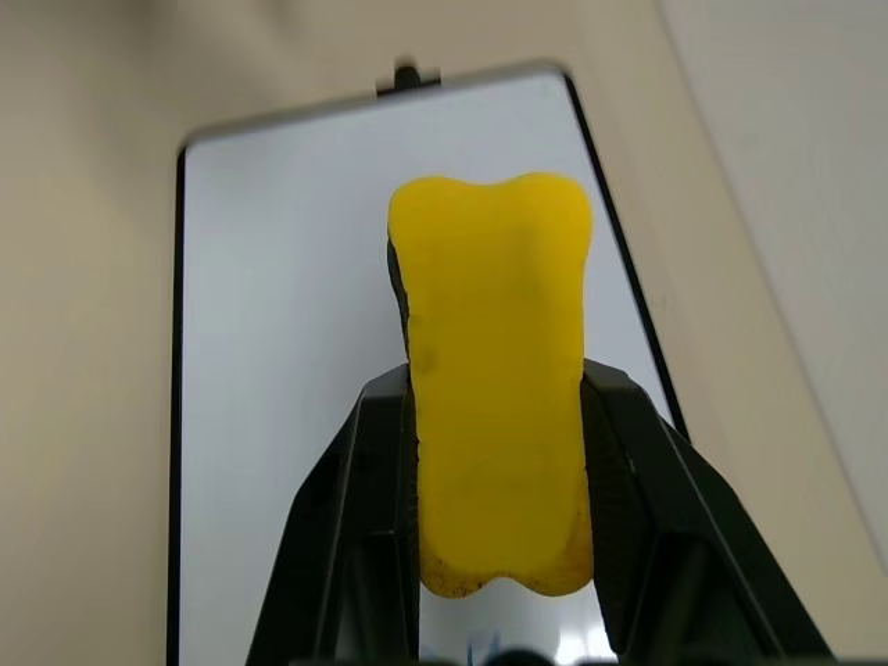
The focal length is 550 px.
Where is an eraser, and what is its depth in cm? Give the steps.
Pixel: (491, 376)
Edges: (489, 184), (495, 578)
Span in pixels = sqrt((495 - 489)**2 + (578 - 184)**2) = 394 px
Physical span ~ 6.1 cm
Distance = focal length * physical span / span in pixels = 550 * 6.1 / 394 = 8.5 cm
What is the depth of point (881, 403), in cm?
22.4
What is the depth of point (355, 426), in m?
0.07
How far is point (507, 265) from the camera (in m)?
0.09
